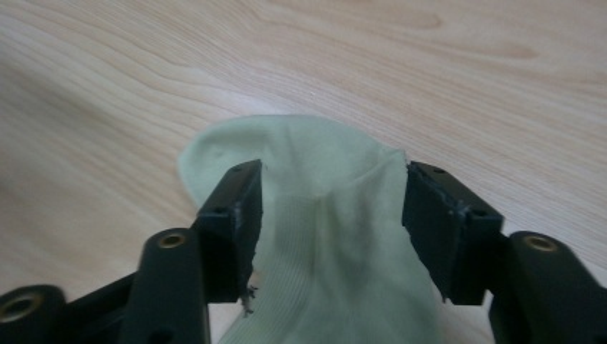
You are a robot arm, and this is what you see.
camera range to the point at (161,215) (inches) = 5.5
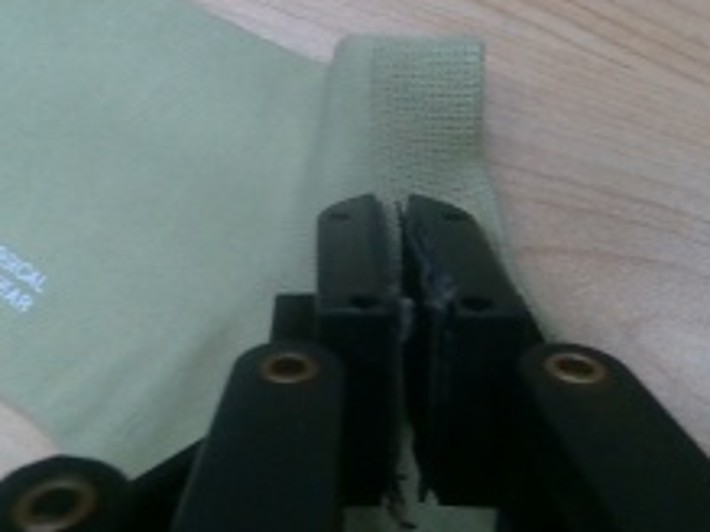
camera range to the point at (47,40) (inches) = 5.3
